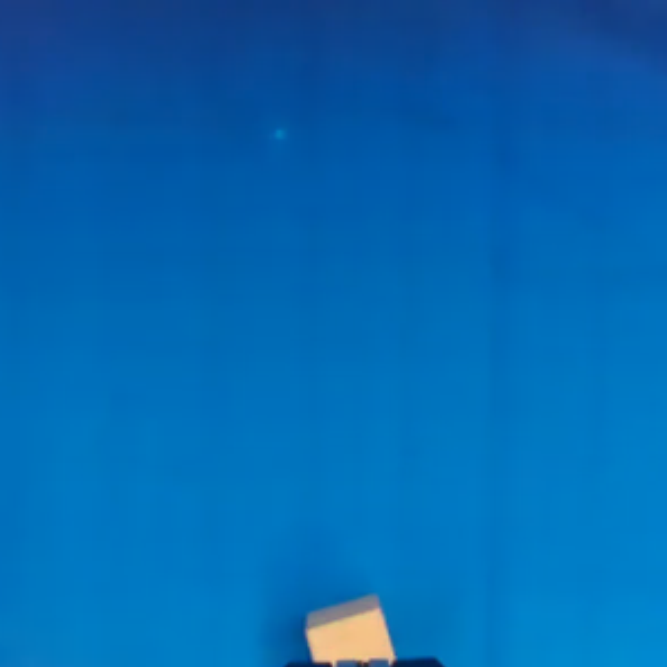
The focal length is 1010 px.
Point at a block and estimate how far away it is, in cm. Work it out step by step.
Location: (349, 636)
Edges: (311, 647), (384, 626)
Size in pixels = √((384 - 311)² + (647 - 626)²) = 76 px
Real size ≈ 3.0 cm
Distance = focal length × real size / size in pixels = 1010 × 3.0 / 76 = 39.9 cm
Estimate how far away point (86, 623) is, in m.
0.418
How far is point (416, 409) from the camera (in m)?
0.422
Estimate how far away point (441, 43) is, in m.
0.416
